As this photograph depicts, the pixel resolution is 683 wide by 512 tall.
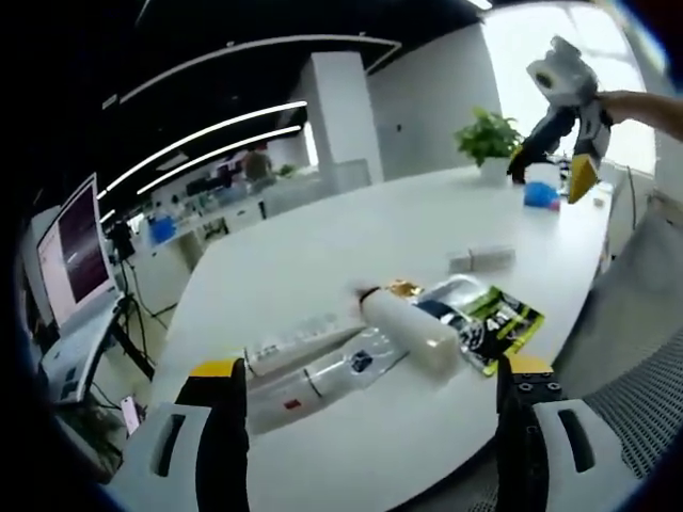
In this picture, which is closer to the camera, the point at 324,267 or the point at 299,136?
the point at 324,267

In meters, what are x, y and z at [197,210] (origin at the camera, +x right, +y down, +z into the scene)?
(-3.801, -1.191, 4.037)

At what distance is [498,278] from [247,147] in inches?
212.86

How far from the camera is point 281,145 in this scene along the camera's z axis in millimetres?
4444

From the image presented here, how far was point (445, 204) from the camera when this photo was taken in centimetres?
69.2

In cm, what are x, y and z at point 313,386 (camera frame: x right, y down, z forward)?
(-4.9, 11.8, 18.9)

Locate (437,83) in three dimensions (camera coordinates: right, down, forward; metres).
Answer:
(0.873, -2.159, 1.989)

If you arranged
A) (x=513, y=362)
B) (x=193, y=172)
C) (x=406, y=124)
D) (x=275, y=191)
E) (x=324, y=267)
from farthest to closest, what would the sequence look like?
(x=193, y=172)
(x=406, y=124)
(x=275, y=191)
(x=324, y=267)
(x=513, y=362)

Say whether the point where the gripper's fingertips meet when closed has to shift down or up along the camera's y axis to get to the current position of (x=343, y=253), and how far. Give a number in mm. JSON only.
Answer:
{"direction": "up", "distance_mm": 71}

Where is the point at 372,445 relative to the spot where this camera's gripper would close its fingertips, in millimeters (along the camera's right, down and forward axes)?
(10, 105, 23)

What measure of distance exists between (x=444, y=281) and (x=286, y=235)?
1.810 feet

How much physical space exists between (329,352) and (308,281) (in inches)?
7.44

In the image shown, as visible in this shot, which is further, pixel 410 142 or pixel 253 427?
pixel 410 142

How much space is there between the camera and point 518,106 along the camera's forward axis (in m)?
1.42

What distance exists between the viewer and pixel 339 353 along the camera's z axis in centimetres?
24.8

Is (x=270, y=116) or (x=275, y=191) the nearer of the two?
(x=275, y=191)

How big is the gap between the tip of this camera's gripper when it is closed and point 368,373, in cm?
11.6

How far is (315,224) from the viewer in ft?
2.45

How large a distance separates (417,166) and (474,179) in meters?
2.13

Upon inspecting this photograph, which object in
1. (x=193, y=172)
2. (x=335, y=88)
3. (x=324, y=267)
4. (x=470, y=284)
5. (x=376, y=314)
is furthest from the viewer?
(x=193, y=172)

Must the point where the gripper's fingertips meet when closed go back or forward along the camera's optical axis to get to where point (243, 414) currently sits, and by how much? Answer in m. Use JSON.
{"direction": "back", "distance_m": 0.055}

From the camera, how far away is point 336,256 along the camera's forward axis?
488 millimetres

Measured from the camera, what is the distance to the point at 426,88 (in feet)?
7.00

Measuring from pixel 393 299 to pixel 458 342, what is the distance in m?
0.09

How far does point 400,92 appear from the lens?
2.46 meters

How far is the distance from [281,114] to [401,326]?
548.7 cm

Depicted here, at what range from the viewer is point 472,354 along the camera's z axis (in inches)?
8.16
